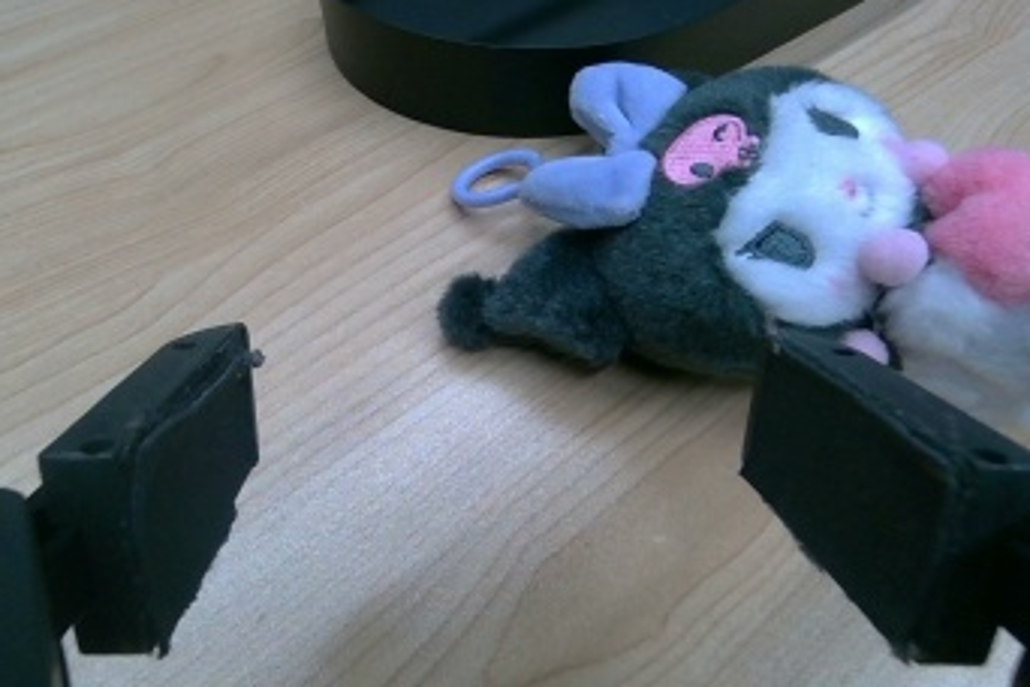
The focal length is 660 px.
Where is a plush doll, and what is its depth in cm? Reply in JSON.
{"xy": [736, 191], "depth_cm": 12.6}
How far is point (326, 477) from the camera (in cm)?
14.2
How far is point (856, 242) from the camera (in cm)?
12.0
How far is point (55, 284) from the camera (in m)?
0.180
